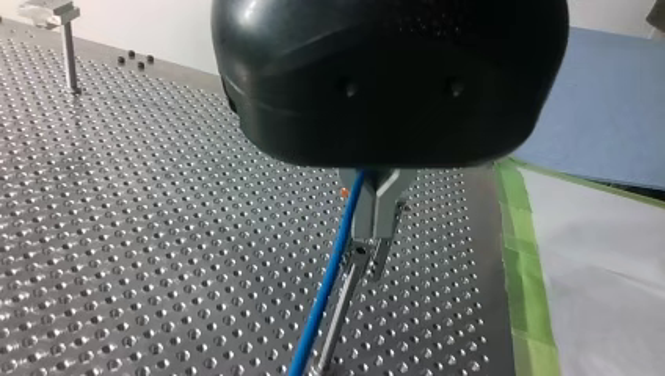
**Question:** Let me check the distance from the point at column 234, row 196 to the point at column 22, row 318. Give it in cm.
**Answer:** Roughly 22 cm.

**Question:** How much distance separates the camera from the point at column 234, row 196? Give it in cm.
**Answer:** Roughly 50 cm.

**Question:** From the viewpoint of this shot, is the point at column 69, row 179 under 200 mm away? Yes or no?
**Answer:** No.

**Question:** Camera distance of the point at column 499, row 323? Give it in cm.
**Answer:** Roughly 43 cm.

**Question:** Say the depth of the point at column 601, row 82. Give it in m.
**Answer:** Roughly 0.91 m.

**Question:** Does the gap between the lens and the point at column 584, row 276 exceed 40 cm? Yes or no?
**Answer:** Yes.

